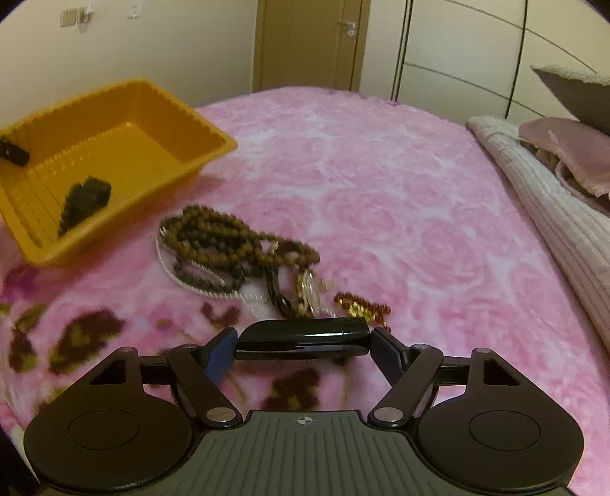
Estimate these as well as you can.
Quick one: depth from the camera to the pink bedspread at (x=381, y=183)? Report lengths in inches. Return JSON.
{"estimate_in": 15.7}
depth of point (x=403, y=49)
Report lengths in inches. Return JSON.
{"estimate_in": 59.3}
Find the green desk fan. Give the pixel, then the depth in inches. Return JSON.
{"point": null, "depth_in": null}
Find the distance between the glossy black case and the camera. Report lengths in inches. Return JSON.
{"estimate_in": 5.1}
